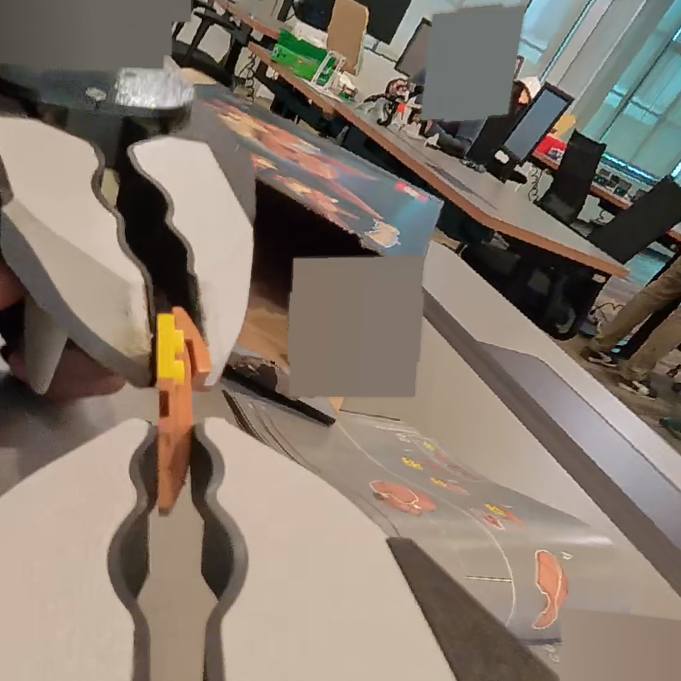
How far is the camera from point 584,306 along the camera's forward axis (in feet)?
10.185

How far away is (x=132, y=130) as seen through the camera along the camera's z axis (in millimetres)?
210

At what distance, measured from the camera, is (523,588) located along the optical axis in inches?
10.40

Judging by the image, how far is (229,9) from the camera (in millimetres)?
4743

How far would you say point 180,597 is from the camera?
215 millimetres

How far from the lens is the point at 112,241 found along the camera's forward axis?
6.14 inches
